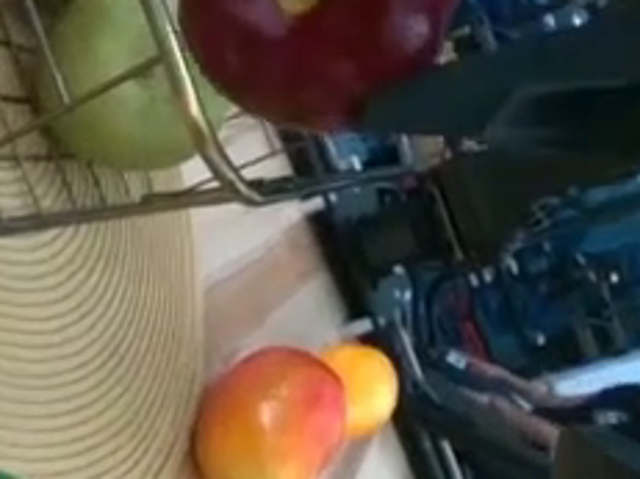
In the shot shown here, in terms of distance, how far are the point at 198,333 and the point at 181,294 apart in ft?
0.071

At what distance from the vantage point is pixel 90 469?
317 millimetres

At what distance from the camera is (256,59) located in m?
0.210

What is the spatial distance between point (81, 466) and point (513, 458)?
0.506m

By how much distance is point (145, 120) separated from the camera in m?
0.350

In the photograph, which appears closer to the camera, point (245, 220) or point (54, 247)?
point (54, 247)

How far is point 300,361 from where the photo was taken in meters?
0.424

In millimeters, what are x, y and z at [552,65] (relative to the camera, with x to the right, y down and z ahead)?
(49, -37, 207)

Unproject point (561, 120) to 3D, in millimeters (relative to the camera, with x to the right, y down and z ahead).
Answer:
(54, -27, 219)

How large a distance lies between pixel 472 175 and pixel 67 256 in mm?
426

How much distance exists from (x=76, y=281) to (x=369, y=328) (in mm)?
432

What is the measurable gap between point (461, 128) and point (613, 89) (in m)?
0.033

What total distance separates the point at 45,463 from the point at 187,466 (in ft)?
0.359

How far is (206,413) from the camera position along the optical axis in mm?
396

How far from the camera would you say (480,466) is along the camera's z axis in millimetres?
782

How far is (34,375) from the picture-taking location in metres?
0.304

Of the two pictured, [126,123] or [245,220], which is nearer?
[126,123]

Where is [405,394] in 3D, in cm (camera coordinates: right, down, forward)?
(6.9, 13.1, 76.1)

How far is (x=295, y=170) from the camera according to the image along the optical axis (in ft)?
2.382

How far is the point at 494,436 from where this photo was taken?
29.40 inches
